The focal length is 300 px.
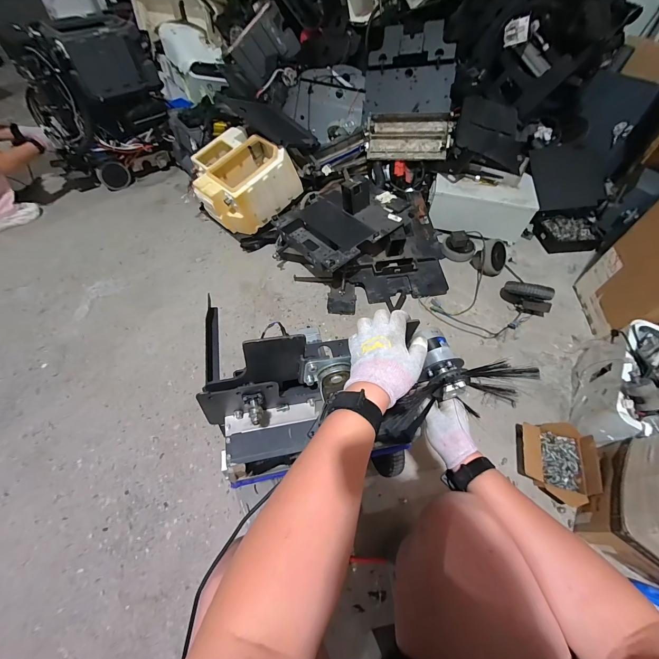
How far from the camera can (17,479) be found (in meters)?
0.862

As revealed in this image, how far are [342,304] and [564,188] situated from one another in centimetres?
117.4

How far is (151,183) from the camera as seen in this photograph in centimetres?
174.4

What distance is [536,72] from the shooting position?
130.5cm

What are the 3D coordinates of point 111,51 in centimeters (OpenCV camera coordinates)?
(-95.7, -122.1, 132.5)

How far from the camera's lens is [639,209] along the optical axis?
1181mm

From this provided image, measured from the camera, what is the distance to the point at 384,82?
1417 millimetres

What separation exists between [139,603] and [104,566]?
13.2 centimetres

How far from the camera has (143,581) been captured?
28.76 inches

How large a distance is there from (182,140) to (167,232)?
0.525 meters

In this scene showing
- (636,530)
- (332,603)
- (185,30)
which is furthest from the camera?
(185,30)

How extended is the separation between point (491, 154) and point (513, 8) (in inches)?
23.44

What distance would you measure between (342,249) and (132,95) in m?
1.336

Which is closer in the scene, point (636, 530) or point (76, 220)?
point (636, 530)

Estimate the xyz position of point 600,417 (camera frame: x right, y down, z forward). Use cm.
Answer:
(74.2, 24.2, 81.5)

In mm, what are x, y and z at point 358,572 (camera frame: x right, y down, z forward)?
(72, 594, 736)

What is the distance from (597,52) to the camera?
3.937 ft

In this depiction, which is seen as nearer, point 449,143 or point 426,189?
point 449,143

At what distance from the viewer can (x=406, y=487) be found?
2.813 feet

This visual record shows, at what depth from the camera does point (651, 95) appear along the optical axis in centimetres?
133.5

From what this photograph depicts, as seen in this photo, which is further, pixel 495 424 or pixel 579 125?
pixel 579 125

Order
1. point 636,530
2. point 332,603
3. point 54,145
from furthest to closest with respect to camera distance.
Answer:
1. point 54,145
2. point 636,530
3. point 332,603

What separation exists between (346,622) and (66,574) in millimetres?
679
